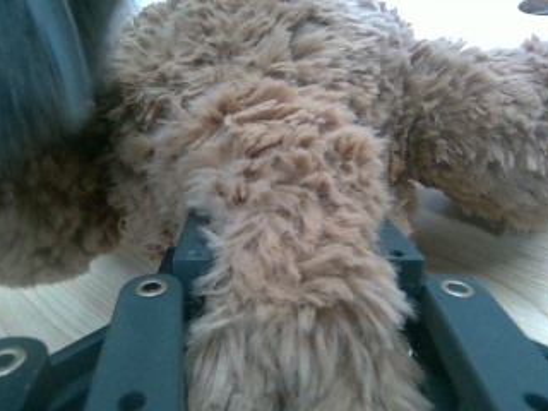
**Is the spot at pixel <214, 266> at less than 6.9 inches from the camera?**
Yes

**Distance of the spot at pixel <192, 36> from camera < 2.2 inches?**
No

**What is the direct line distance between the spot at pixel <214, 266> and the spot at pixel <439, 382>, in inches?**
Around 1.8 inches

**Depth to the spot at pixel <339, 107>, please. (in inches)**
Around 3.5 inches

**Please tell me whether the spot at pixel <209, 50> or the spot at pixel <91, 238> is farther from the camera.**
The spot at pixel <91, 238>

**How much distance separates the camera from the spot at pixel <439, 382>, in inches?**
Around 2.6 inches

